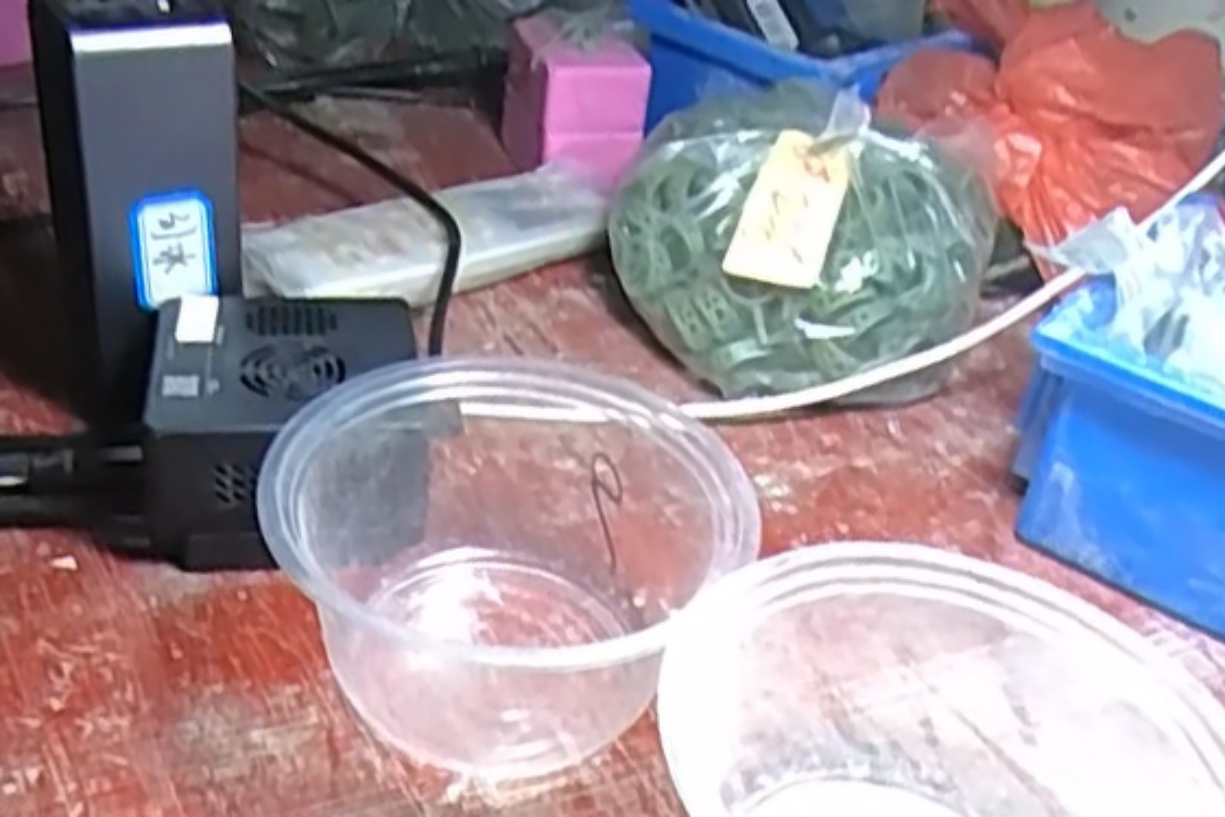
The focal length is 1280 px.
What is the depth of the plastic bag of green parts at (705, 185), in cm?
47.8
